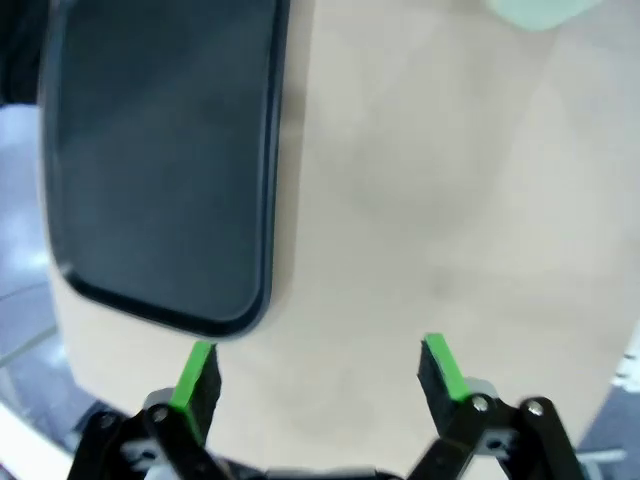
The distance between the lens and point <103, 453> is 69 mm.
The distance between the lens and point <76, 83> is 264 mm.
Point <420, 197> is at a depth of 224 mm.
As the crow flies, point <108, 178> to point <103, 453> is 274 mm.
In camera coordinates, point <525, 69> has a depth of 183 mm.
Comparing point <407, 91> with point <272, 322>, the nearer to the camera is point <407, 91>.
